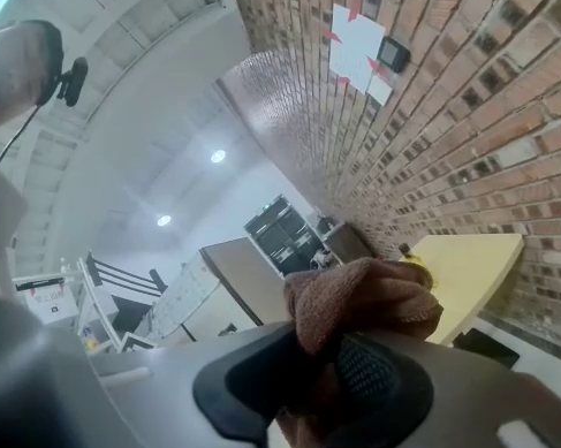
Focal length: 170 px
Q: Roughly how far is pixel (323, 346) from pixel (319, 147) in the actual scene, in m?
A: Pixel (323, 346) and pixel (319, 147) are 1.615 m apart.
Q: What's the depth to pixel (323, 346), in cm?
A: In this image, the depth of pixel (323, 346) is roughly 7.5 cm.
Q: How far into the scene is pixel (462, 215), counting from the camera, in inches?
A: The camera sees pixel (462, 215) at a depth of 18.6 in.
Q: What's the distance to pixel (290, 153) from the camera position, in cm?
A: Pixel (290, 153) has a depth from the camera of 267.6 cm.
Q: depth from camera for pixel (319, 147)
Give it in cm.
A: From where the picture was taken, pixel (319, 147) is about 147.1 cm away.
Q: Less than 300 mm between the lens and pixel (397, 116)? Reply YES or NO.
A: NO
